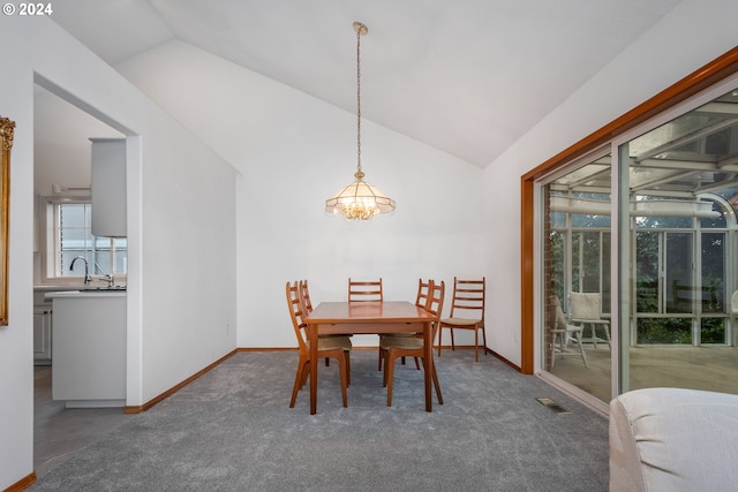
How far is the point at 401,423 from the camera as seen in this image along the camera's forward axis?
251cm

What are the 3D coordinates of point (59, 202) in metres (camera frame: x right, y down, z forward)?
(-4.18, -0.59, 4.73)

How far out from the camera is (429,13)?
261 cm

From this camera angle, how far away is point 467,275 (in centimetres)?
490

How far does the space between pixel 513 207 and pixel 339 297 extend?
2.52 m

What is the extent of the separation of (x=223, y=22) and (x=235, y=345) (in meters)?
3.97

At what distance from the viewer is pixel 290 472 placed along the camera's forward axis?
1.90 m

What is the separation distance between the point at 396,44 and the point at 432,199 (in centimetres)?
224

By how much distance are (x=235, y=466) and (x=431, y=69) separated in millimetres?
3418

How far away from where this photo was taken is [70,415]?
8.92 ft

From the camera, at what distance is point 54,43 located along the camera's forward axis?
203 cm

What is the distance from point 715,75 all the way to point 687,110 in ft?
0.99

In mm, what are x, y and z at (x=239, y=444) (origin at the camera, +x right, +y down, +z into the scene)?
(-824, 1260, 2223)

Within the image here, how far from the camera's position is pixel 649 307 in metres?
2.32

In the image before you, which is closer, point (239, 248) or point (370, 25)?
point (370, 25)

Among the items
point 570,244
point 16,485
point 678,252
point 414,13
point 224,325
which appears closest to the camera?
point 16,485

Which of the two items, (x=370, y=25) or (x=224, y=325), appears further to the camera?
(x=224, y=325)

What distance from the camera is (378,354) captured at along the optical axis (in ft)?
13.6

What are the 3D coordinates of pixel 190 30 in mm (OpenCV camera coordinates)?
(-2266, -2743, 4449)

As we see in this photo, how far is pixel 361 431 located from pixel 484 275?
3.03 metres

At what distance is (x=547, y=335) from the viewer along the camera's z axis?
3.56m

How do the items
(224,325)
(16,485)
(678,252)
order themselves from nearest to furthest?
(16,485) → (678,252) → (224,325)

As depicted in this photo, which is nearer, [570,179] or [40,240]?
[570,179]
